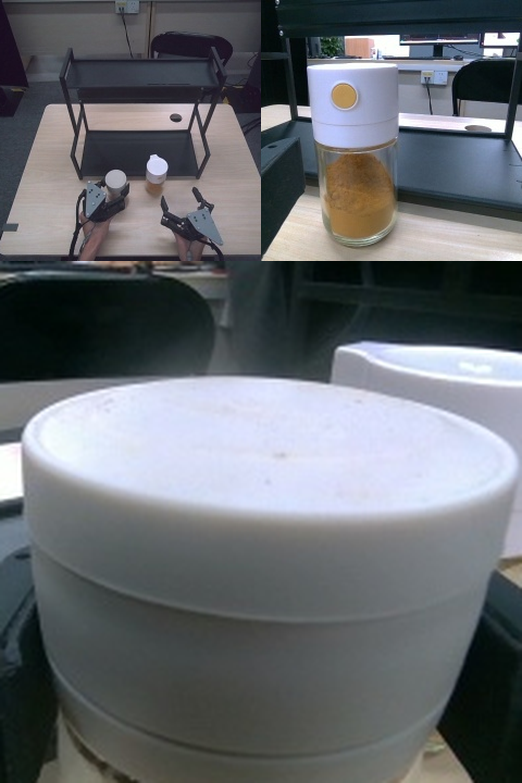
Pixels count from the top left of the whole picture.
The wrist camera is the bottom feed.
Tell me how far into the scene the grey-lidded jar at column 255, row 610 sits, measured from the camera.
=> Around 2.2 inches.
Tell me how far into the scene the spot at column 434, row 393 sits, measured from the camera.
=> Around 7.5 inches.
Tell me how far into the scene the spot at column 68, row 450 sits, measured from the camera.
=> Around 2.4 inches.
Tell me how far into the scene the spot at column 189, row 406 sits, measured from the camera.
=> Around 3.1 inches.
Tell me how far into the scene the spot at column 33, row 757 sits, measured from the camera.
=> Around 3.0 inches.
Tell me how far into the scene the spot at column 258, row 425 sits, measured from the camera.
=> Around 2.9 inches.
